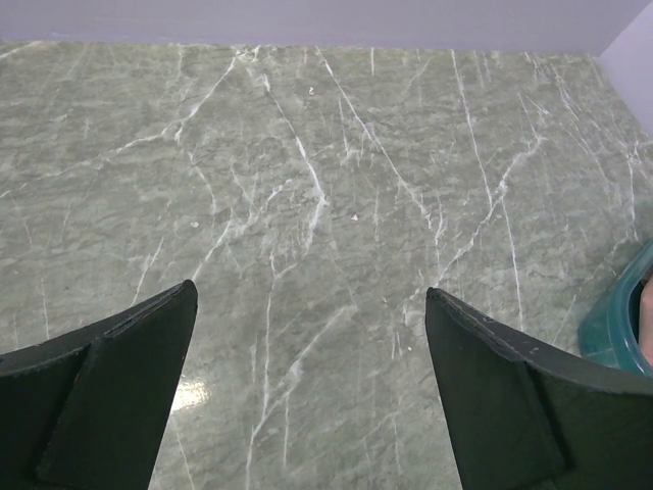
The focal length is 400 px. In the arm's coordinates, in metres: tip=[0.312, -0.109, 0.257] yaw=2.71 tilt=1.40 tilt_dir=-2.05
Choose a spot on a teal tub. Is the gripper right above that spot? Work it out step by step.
Teal tub: at (608, 332)
Where the gripper would land: (252, 396)
Offset right in the picture ≈ 0.338 m
Offset up in the picture ≈ 0.065 m
Picture right, in the arm's axes = (cos(yaw), sin(yaw)) = (cos(2.71), sin(2.71)) = (-0.908, 0.418)
Picture up, in the arm's axes = (-sin(yaw), cos(yaw)) = (-0.418, -0.908)
Move = offset right × picture right + offset up × picture up = 0.338 × (-0.908, 0.418) + 0.065 × (-0.418, -0.908) = (-0.334, 0.082) m
Goal = tip + move = (0.312, -0.109) + (-0.334, 0.082) = (-0.022, -0.027) m
Length of the move = √((-0.334)² + 0.082²) = 0.344 m
Lined up (within 0.02 m)? 0.344 ≥ 0.02, so no
